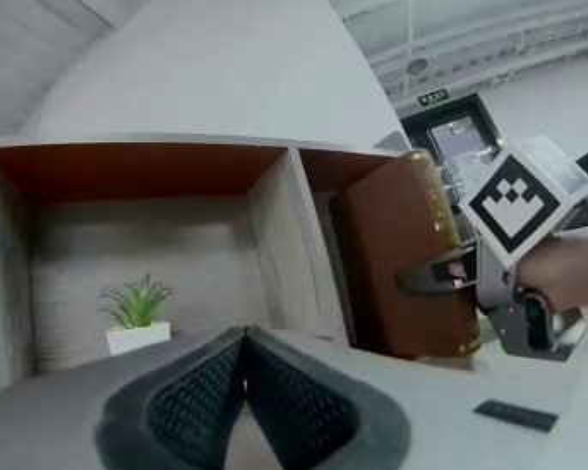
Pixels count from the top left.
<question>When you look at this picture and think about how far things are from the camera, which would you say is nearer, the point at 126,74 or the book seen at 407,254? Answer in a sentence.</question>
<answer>Out of the point at 126,74 and the book seen at 407,254, closest to the camera is the book seen at 407,254.</answer>
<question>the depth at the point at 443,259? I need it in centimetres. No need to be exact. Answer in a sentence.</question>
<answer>The photo places the point at 443,259 at a depth of 24 centimetres.</answer>
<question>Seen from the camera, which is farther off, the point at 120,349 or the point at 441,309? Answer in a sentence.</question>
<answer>Comparing the point at 441,309 and the point at 120,349, the more distant object is the point at 441,309.</answer>
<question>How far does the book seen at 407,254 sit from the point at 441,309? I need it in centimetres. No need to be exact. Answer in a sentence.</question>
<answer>A string stretched from the point at 441,309 to the book seen at 407,254 would measure 7 centimetres.</answer>
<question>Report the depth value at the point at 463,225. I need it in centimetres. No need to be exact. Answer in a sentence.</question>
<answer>The photo places the point at 463,225 at a depth of 285 centimetres.</answer>
